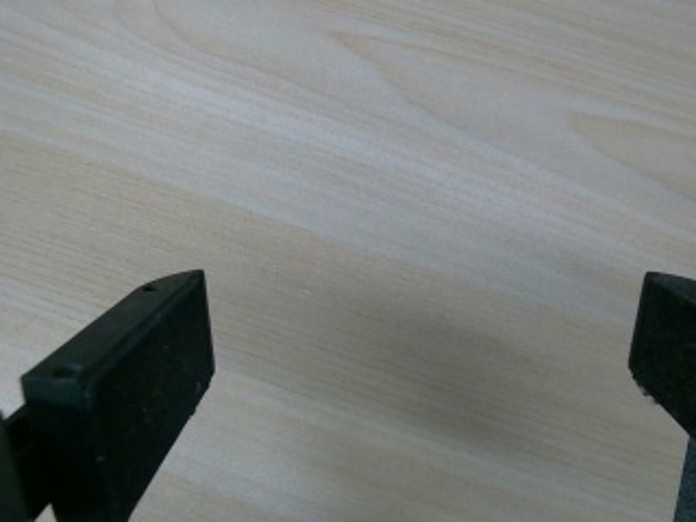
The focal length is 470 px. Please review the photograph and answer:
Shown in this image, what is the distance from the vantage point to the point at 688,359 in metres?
0.08

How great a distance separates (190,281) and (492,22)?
14.4 centimetres

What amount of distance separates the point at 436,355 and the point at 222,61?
0.401ft

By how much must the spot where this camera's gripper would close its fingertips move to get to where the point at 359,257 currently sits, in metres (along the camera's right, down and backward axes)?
(-0.013, -0.007, -0.039)

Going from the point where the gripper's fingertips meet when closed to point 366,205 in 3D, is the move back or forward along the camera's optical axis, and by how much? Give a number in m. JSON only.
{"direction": "forward", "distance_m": 0.042}

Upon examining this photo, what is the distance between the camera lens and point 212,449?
14.1 cm

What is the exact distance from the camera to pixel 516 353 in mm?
142

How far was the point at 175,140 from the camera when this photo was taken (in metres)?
0.16

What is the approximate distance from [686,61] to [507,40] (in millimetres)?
65

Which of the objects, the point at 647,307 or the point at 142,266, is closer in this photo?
the point at 647,307

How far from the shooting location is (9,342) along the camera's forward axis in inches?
5.93

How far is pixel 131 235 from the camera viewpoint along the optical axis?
0.15m

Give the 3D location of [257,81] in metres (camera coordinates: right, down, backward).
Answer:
(-0.031, -0.061, -0.164)

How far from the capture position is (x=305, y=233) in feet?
0.50

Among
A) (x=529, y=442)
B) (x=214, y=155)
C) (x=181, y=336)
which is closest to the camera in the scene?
(x=181, y=336)

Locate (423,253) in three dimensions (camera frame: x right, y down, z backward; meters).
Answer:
(0.024, -0.002, -0.150)

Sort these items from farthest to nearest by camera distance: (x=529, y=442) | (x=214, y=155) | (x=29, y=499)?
(x=214, y=155) → (x=529, y=442) → (x=29, y=499)

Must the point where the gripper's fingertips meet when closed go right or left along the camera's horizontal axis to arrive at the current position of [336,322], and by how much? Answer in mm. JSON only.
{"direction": "left", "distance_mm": 20}

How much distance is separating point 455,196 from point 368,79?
0.05m

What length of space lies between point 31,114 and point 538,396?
0.19 metres

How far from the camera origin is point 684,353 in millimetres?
77

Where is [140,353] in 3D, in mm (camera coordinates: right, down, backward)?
(-30, 13, -70)

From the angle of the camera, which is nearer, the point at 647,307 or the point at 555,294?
the point at 647,307

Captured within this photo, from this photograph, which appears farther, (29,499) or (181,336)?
(181,336)

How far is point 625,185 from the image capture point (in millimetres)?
151

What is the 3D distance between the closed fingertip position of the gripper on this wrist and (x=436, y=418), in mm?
50

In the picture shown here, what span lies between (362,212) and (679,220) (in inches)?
4.13
